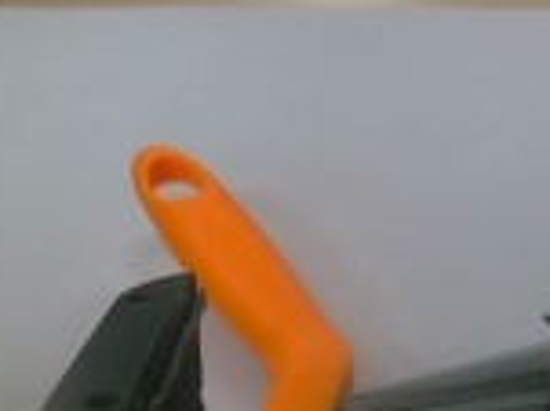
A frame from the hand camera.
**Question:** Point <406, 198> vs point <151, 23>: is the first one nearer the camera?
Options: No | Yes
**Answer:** Yes

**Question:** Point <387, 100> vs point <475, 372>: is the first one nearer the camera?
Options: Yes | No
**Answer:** No

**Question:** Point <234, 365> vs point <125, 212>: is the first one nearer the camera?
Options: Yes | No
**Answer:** Yes

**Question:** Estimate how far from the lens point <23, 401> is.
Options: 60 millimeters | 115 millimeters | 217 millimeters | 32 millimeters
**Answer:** 217 millimeters

